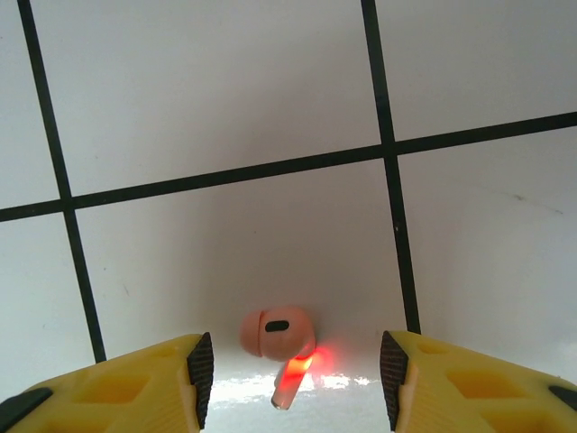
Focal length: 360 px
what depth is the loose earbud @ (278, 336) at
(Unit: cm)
Looks like 9.7 centimetres.
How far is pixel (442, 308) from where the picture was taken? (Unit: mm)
Around 107 millimetres.
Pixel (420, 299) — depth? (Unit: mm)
Depth: 107 millimetres.
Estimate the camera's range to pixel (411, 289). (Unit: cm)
Pixel (411, 289) sits about 10.7 centimetres away.
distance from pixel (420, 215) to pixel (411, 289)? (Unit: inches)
Around 0.9 inches.
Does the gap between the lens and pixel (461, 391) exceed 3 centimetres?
yep
